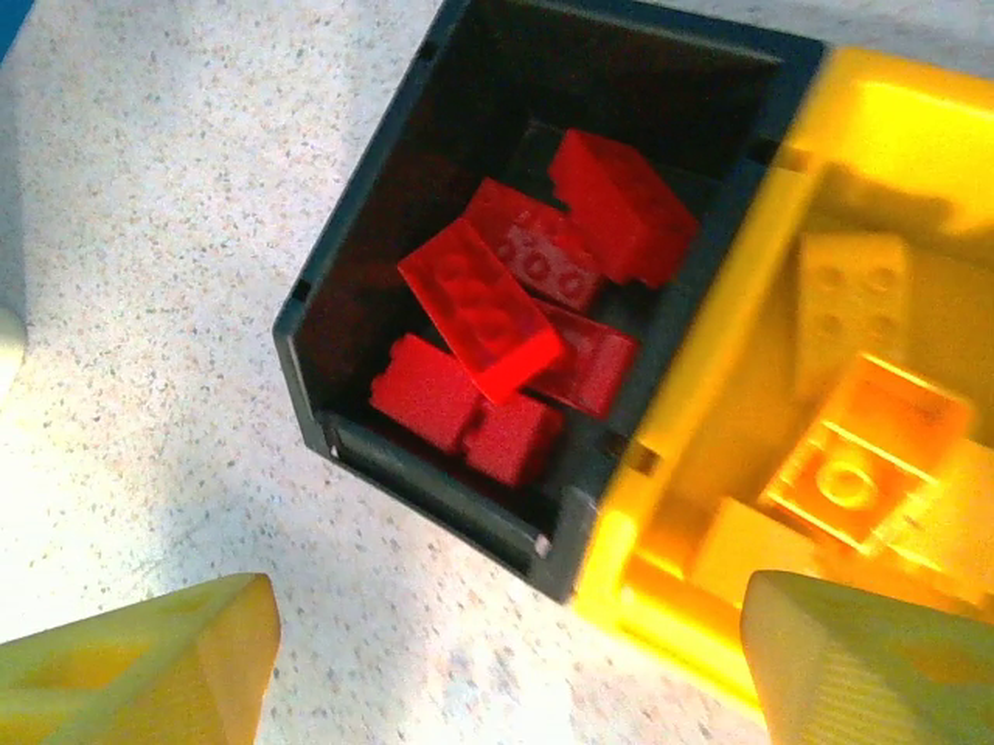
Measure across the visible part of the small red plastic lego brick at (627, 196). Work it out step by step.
Actual span ≈ 3.5 cm
Endpoints: (584, 234), (654, 174)
Span in pixels = sqrt((654 - 584)^2 + (234 - 174)^2) = 92 px
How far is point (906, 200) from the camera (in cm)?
19.3
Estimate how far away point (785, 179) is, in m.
0.159
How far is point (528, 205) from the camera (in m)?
0.239
